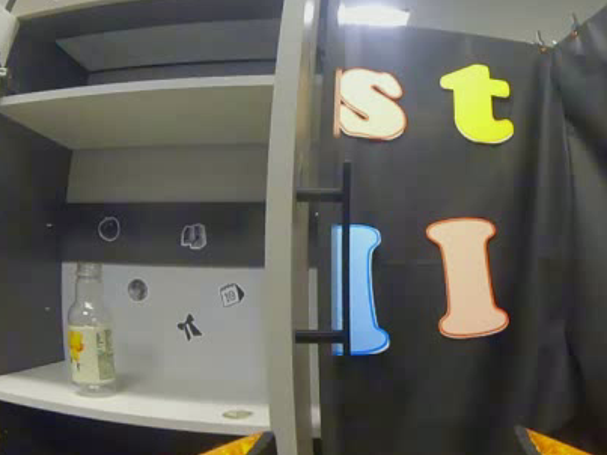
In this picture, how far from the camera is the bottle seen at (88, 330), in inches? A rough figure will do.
22 inches
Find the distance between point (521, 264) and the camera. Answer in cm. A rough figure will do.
104 centimeters
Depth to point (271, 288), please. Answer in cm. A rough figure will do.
27 centimeters
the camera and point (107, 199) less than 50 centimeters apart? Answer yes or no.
no
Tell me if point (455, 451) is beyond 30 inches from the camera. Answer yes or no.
yes
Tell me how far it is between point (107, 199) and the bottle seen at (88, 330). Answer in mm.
317 millimeters
